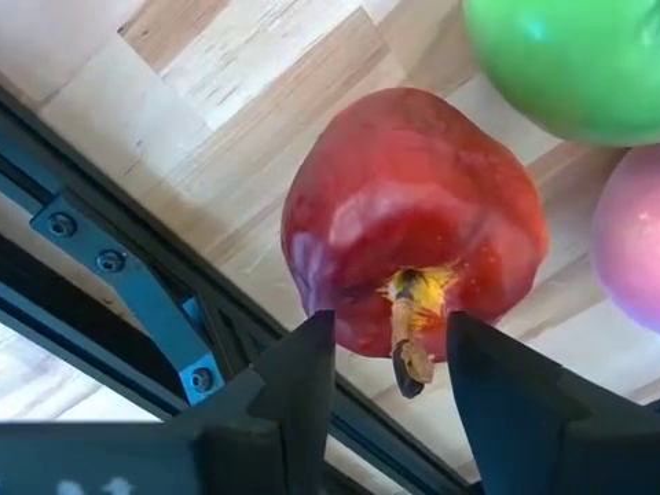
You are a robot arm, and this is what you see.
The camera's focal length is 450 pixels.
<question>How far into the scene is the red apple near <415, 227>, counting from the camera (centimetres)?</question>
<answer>9.9</answer>
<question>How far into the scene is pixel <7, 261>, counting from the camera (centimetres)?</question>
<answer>19.4</answer>
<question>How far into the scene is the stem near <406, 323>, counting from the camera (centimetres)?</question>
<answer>10.2</answer>
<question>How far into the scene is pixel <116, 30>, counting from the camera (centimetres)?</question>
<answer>15.3</answer>
